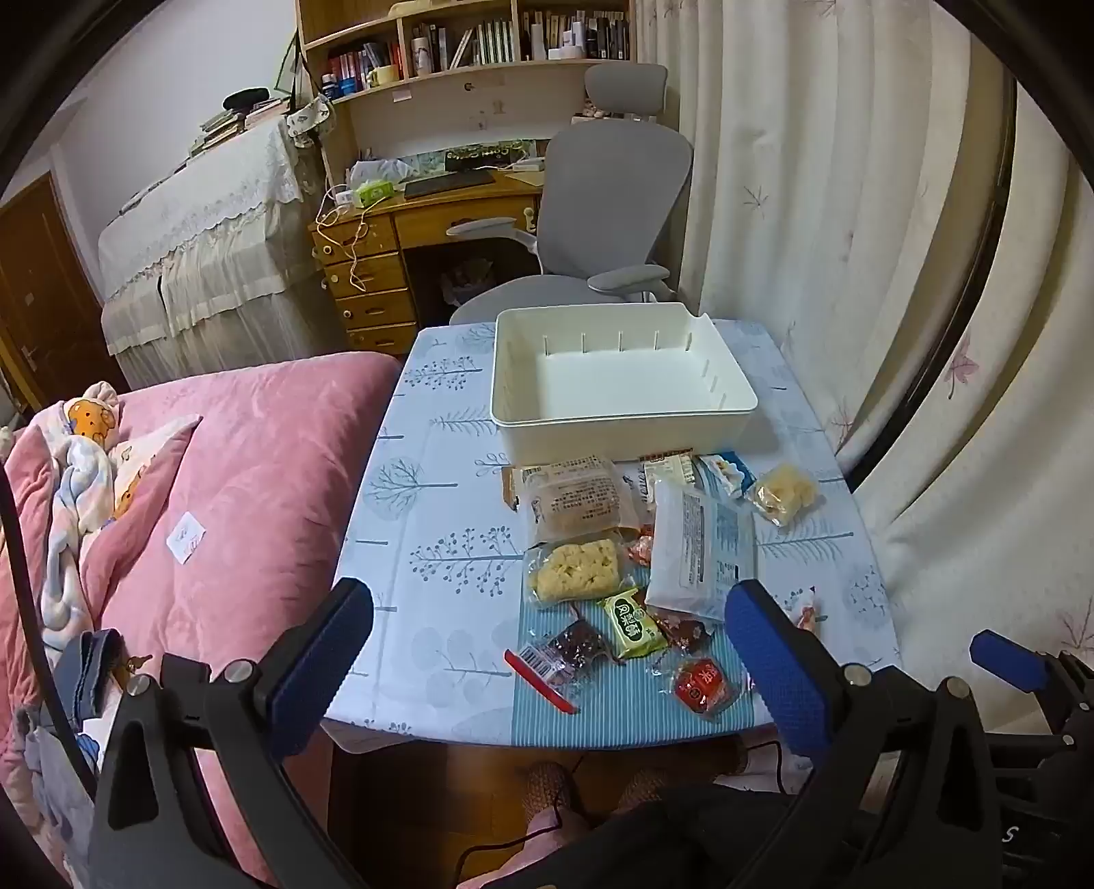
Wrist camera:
The physical width of the snacks comes out to 5.7 centimetres.
The real-world distance between the snacks at (x=615, y=547) and the bin at (x=615, y=377) is approximately 29.5 centimetres.
The estimated depth of the snacks from the camera is 41.8 centimetres.
The camera sees the bin at a depth of 61.8 centimetres.
